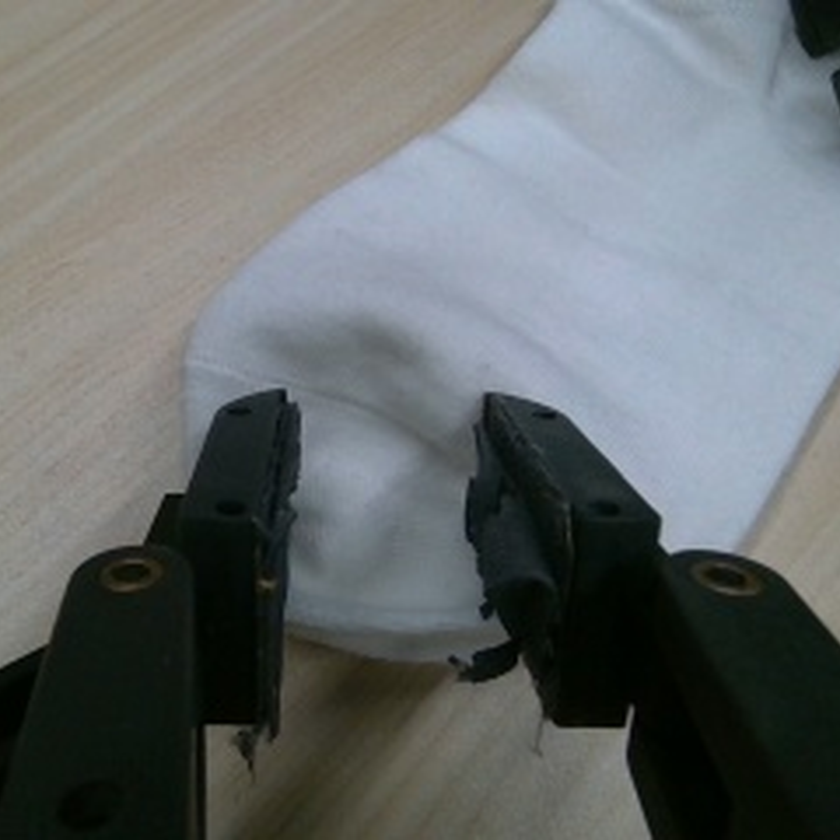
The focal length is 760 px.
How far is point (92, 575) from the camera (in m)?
0.068
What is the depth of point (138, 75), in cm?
15.4
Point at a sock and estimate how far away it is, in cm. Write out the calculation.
Location: (631, 225)
Edges: (448, 127), (760, 505)
Apparent size = √((760 − 448)² + (505 − 127)²) = 490 px
Actual size ≈ 8.4 cm
Distance from the camera = focal length × actual size / apparent size = 760 × 8.4 / 490 = 13.0 cm
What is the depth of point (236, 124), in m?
0.150
